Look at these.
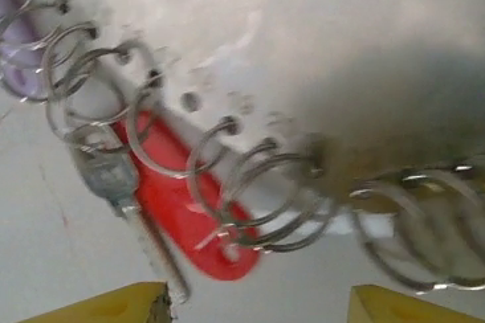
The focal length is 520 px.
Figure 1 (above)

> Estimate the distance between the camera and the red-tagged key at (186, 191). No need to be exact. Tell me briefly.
Estimated at 0.12 m.
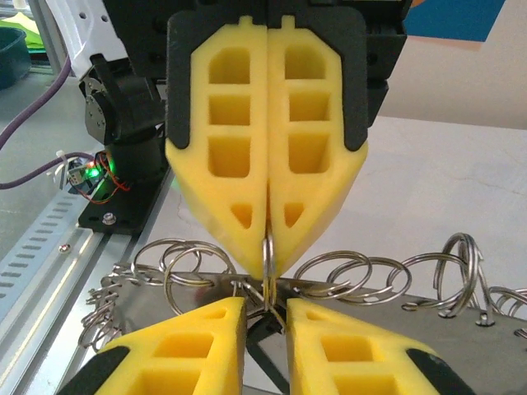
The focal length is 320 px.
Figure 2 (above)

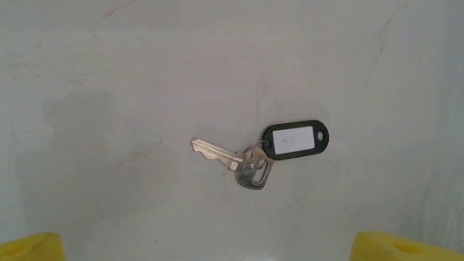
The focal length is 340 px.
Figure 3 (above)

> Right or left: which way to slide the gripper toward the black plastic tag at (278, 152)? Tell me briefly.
My answer: right.
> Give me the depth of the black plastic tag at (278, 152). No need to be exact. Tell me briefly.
0.21 m.
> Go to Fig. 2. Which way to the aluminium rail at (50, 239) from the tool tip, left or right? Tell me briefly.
Left, as far as I can tell.
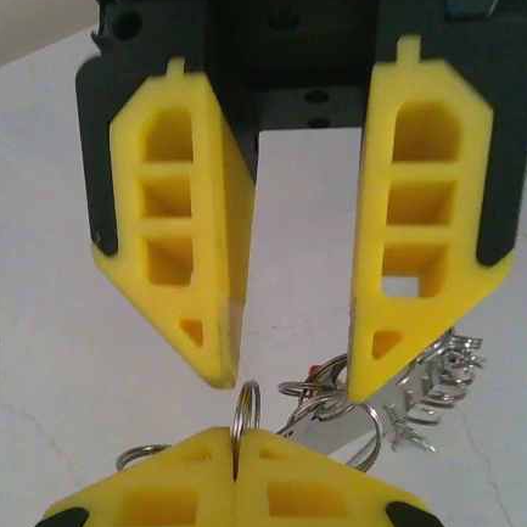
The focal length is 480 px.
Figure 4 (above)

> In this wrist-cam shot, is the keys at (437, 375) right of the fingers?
Yes.
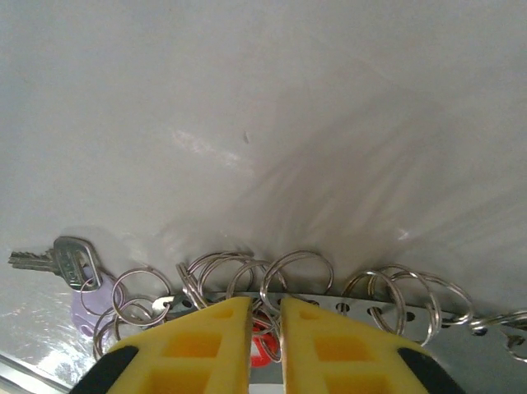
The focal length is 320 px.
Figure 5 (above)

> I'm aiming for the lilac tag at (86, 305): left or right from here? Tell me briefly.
Left, as far as I can tell.
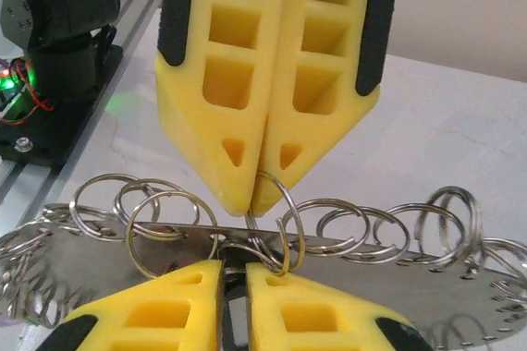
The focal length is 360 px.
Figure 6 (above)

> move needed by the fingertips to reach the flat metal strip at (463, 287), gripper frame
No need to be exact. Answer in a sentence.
It needs 0.07 m right, 0.02 m down and 0.01 m forward.
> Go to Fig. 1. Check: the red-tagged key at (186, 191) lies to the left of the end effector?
Yes.
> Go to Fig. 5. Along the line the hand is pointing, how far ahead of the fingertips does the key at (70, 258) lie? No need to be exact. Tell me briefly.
About 0.04 m along the axis.
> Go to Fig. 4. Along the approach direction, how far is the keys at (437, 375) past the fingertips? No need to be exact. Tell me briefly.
Around 0.17 m to go.
